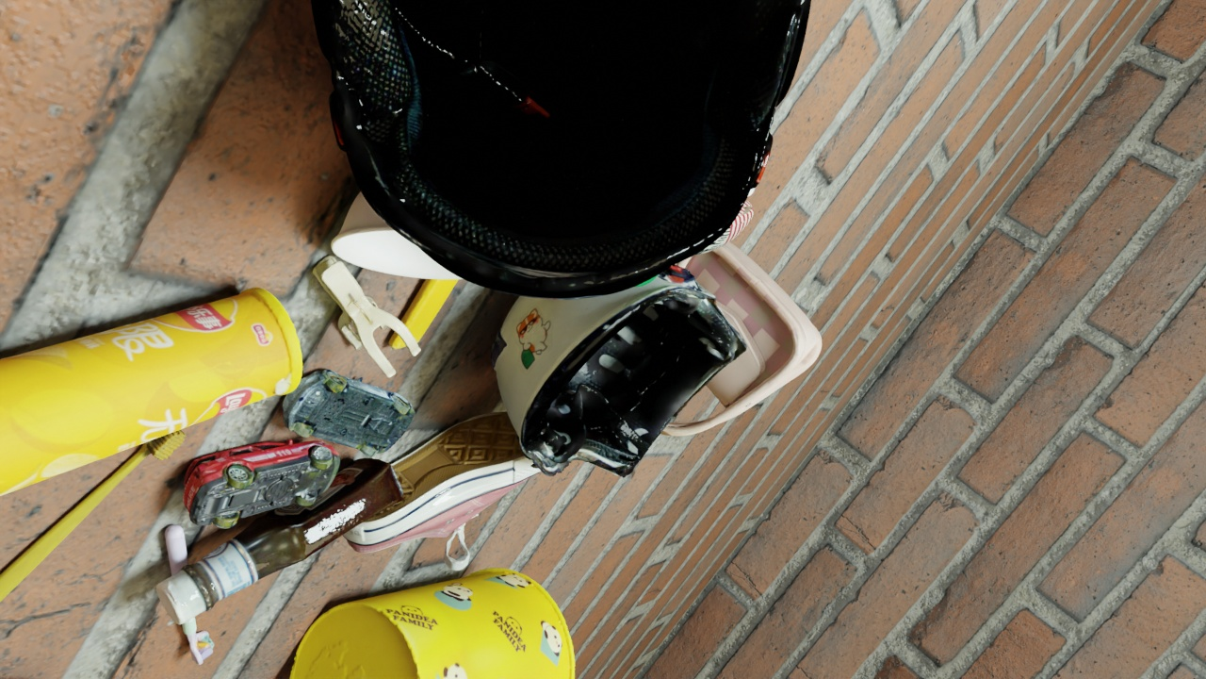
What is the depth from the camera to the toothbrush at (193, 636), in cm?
70.9
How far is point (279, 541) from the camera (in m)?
0.68
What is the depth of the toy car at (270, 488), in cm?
66.1
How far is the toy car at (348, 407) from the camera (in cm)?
70.2
